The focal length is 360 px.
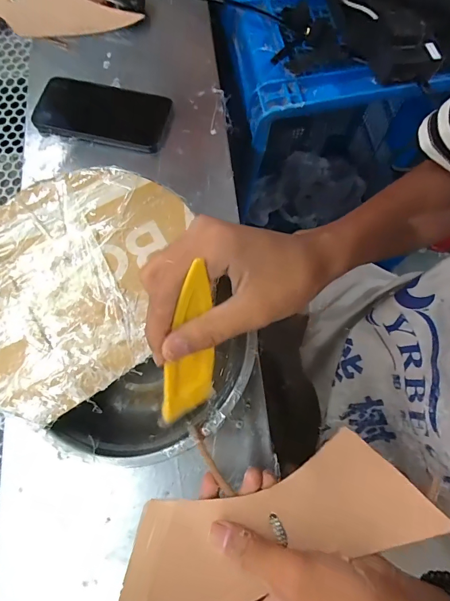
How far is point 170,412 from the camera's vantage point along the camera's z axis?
25.5 centimetres

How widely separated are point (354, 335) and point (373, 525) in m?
0.167

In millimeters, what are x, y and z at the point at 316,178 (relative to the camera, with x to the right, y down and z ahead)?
(313, -415, 1221)

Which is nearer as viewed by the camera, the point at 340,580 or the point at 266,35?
the point at 340,580

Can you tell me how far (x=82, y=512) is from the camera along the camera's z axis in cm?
31.1

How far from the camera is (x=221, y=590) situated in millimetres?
213

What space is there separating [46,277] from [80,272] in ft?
0.099

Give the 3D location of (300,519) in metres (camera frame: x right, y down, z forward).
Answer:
(0.051, 0.148, 0.243)

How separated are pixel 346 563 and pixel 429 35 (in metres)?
0.555

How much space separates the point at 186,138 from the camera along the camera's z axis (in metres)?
0.430

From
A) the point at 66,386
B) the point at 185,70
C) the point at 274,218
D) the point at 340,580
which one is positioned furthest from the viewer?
the point at 274,218

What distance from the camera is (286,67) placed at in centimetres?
44.9

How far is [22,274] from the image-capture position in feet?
1.028

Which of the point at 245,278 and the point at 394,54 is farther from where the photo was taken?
the point at 394,54

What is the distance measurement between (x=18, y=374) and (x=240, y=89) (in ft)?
1.476

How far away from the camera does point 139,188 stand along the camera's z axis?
334 mm

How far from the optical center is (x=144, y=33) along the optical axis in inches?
18.95

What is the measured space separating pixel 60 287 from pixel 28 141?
241 millimetres

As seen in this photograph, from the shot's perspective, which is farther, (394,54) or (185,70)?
(185,70)

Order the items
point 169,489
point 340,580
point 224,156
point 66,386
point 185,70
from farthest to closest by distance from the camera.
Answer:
point 185,70 → point 224,156 → point 169,489 → point 66,386 → point 340,580

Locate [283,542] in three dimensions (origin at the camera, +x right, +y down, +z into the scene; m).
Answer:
(0.038, 0.158, 0.234)

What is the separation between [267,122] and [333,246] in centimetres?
29.1

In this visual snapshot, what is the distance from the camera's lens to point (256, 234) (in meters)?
0.210
